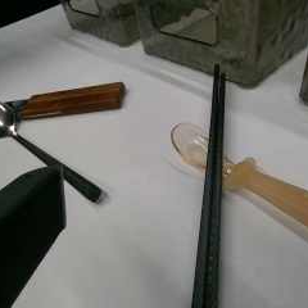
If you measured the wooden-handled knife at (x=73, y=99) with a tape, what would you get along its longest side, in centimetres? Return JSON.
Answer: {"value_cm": 11.0}
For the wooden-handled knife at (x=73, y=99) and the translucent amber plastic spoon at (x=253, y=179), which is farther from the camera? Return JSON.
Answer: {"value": "wooden-handled knife"}
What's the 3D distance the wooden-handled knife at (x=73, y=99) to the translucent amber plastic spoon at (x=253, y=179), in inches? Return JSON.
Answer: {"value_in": 7.1}
